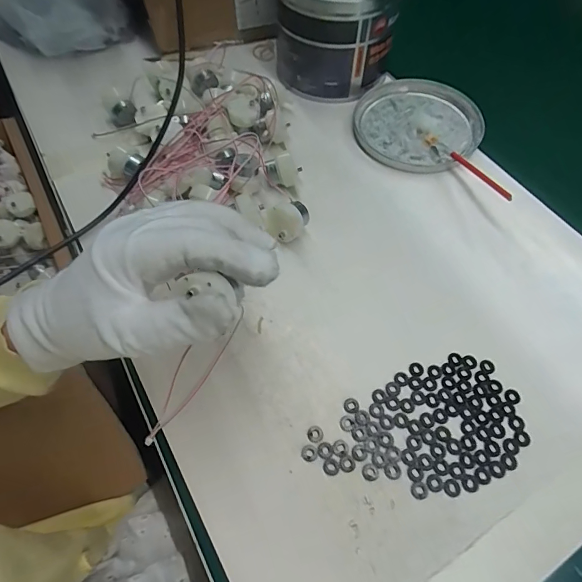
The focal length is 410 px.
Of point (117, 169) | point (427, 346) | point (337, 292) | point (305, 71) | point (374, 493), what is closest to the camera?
point (374, 493)

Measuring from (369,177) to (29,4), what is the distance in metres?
0.40

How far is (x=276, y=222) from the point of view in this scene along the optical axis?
34.6 centimetres

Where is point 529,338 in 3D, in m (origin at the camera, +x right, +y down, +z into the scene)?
(0.182, 0.036, 0.310)

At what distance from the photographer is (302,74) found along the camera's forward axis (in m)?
0.44

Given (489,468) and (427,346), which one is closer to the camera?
(489,468)

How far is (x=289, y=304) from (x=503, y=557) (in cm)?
21.7

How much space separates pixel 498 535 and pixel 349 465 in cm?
9.7

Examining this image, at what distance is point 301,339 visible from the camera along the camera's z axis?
0.32 metres

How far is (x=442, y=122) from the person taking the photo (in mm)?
433

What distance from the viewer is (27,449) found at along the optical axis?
37.8cm

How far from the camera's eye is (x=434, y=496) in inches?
10.20

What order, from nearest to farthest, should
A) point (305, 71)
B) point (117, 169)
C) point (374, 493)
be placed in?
point (374, 493) < point (117, 169) < point (305, 71)

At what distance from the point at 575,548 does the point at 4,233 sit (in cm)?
58.6

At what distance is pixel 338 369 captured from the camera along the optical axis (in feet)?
1.00

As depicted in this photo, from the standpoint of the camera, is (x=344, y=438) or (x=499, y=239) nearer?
(x=344, y=438)

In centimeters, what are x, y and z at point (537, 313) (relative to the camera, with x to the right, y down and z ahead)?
(19.3, 1.8, 31.9)

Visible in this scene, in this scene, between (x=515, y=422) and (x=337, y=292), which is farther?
(x=337, y=292)

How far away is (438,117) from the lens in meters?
0.44

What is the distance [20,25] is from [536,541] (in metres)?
0.67

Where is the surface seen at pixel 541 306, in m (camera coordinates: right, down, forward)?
(0.197, 0.013, 0.321)

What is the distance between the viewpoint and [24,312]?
22.5cm

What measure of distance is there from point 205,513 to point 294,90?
0.43m
